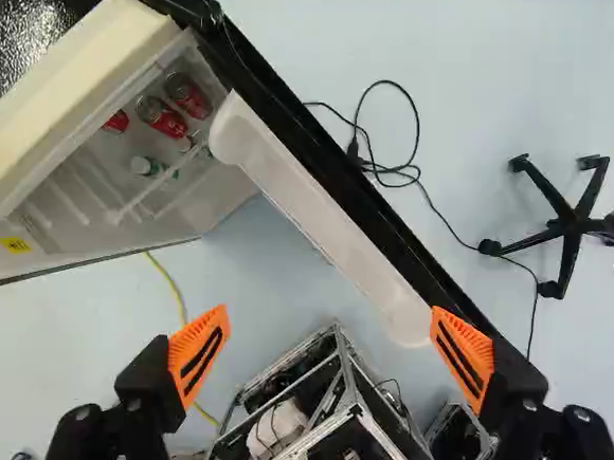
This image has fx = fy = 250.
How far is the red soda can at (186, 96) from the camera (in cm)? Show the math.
Real size ≈ 5.4 cm
Opposite edges: (178, 105), (197, 86)
Apparent size = √((197 - 178)² + (105 - 86)²) = 27 px
Distance from the camera = focal length × real size / apparent size = 250 × 5.4 / 27 = 50.0 cm
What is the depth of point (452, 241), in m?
1.12
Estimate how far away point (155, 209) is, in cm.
76.4
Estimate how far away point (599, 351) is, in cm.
128.6
